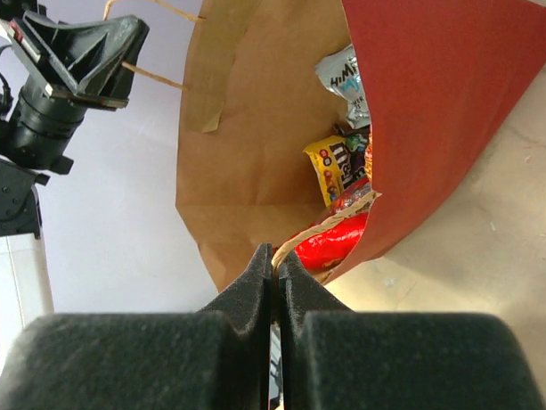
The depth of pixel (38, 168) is 0.386 m.
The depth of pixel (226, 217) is 0.404 m.
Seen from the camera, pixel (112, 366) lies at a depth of 0.031 m.
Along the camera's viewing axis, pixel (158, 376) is 0.031 m out.
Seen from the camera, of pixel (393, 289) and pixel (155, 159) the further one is pixel (155, 159).
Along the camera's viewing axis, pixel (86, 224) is 0.612 m out.
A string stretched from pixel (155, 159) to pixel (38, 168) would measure 0.248 m.
